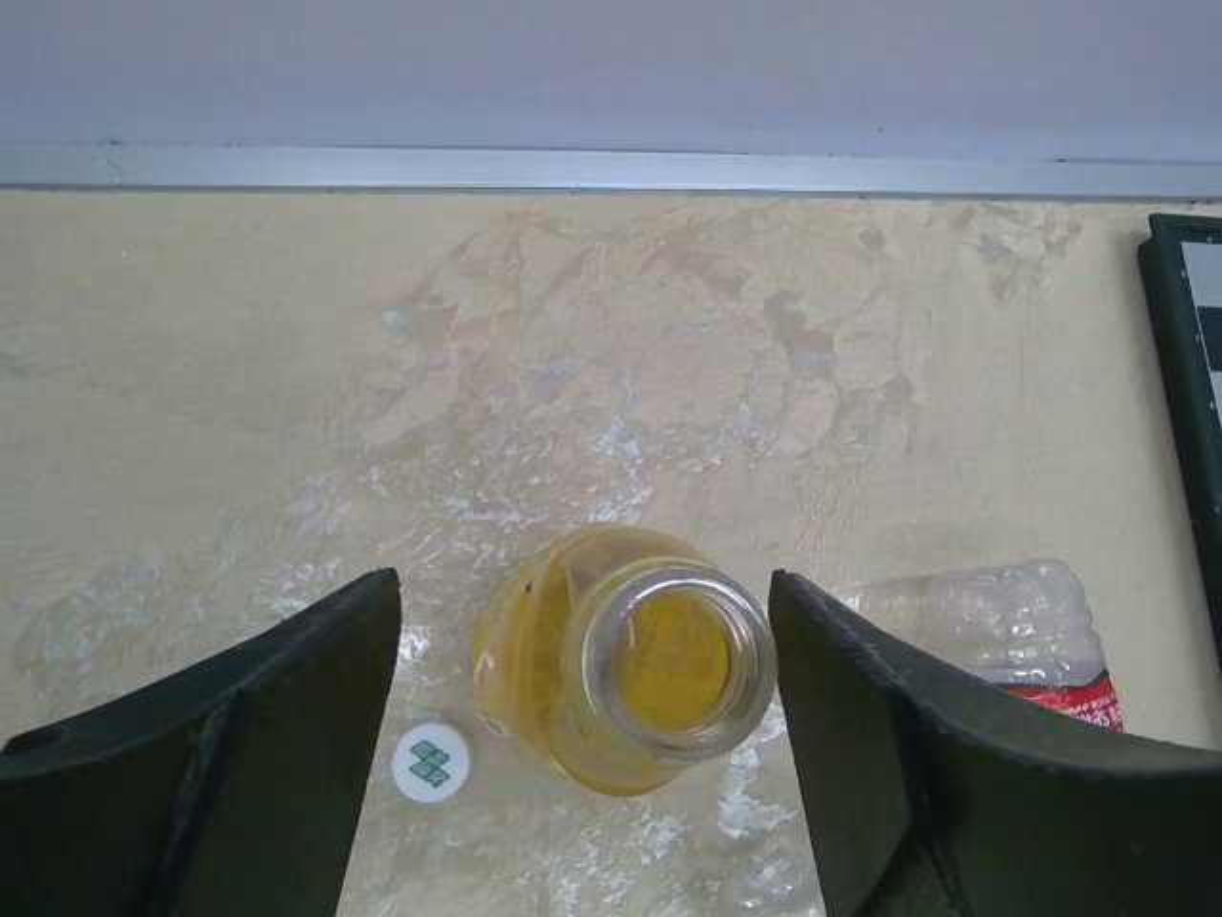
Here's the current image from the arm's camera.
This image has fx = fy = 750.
Q1. Knock the cap at (430, 765) into the bottle at (1012, 625): which way does the bottle at (1012, 625) go on camera, right or left?
A1. right

Q2. Which sits closer to the frame's right border: the cap at (430, 765) or the bottle at (1012, 625)?
A2. the bottle

